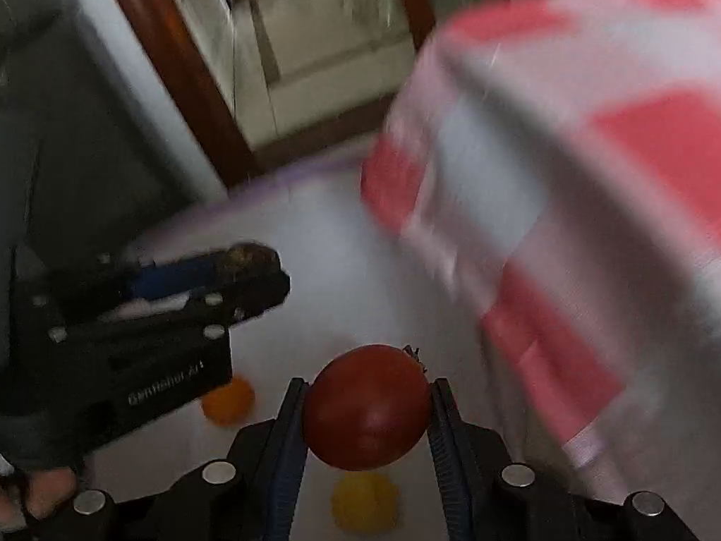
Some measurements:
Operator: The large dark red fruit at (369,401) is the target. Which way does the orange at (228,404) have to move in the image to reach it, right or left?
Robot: right
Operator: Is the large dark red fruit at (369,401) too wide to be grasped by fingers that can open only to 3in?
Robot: No.
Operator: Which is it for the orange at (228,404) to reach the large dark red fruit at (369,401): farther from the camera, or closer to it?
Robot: closer
